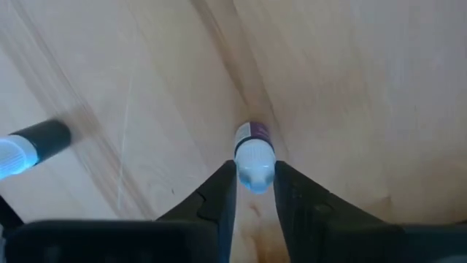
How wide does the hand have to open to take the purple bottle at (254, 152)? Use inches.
0.7 inches wide.
